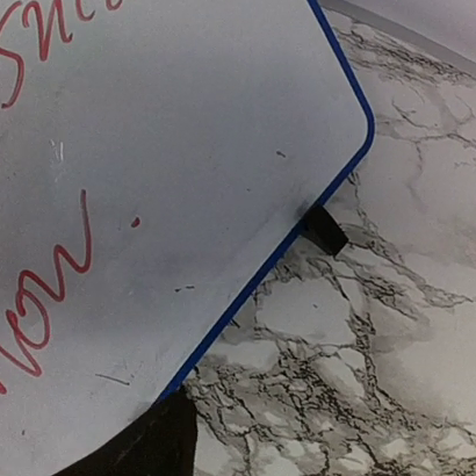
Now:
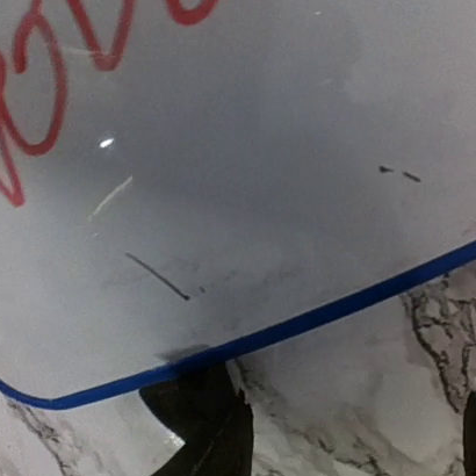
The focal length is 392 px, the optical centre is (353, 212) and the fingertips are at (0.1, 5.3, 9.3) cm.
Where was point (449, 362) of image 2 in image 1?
[212, 418]
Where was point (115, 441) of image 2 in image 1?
out of view
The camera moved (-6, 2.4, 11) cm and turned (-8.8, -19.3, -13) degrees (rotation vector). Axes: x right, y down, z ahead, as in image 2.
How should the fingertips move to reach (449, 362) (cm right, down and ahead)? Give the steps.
Match in image 1: (212, 418)
Lens distortion: too large to triangulate
Estimated depth: about 11.3 cm
Right of the camera: about 3.0 cm
Down from the camera: about 4.7 cm
Offset = (right, down, depth) - fingertips = (3.0, 4.7, 11.3) - (0.1, 5.3, 9.3) = (2.9, -0.6, 2.0) cm
Would the fingertips close on that exact spot? no
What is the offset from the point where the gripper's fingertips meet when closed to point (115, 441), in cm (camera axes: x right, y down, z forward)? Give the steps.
Match in image 1: out of view, so can't triangulate
Estimated depth: about 11.2 cm
Right of the camera: about -9.0 cm
Down from the camera: about 8.7 cm
Offset = (right, down, depth) - fingertips = (-9.0, 8.7, 11.2) - (0.1, 5.3, 9.3) = (-9.1, 3.4, 1.9) cm
Would the fingertips close on that exact spot? no
